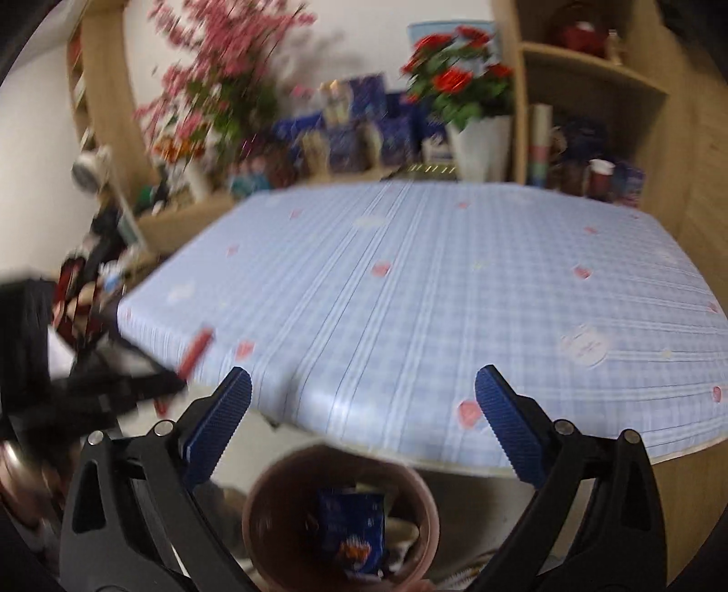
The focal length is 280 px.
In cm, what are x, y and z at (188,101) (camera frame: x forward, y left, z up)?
(75.4, 70.1, 75.4)

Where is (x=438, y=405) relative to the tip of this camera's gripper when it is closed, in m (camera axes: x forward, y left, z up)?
(0.091, -0.062, -0.061)

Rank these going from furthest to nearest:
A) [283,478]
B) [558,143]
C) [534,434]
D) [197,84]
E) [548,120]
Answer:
[197,84] > [558,143] > [548,120] > [283,478] > [534,434]

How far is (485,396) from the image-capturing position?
0.10 m

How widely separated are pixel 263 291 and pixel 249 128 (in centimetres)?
96.5

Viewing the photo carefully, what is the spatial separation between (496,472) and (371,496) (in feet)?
0.92

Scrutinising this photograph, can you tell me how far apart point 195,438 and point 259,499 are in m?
0.35

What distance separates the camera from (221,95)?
0.77 meters

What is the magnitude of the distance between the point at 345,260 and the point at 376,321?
0.14 metres

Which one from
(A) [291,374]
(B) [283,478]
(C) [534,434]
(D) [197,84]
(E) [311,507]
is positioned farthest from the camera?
(D) [197,84]

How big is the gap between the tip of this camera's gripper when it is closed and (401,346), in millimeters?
154

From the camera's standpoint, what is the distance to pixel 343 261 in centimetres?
41.5

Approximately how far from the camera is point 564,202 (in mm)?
482

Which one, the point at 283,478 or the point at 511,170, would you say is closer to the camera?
the point at 283,478

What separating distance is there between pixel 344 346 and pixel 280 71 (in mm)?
1180

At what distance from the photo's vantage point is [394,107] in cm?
76.4

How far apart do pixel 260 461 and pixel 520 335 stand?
729 mm

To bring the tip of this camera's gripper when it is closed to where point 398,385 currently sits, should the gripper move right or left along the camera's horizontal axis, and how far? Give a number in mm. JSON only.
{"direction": "right", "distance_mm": 30}

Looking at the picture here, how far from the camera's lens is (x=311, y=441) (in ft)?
2.22

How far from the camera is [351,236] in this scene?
0.47 metres

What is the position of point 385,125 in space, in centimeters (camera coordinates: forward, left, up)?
(76.8, -6.4, 52.0)

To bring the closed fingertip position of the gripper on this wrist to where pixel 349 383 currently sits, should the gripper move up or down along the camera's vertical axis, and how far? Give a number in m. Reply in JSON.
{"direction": "down", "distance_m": 0.049}

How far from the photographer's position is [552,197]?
0.51 metres

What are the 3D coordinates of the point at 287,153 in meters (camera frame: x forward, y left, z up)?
(0.891, 0.276, 0.495)

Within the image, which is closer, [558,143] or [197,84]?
[558,143]

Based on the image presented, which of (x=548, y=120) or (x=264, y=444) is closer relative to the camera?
(x=548, y=120)

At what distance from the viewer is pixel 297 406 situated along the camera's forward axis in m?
0.25
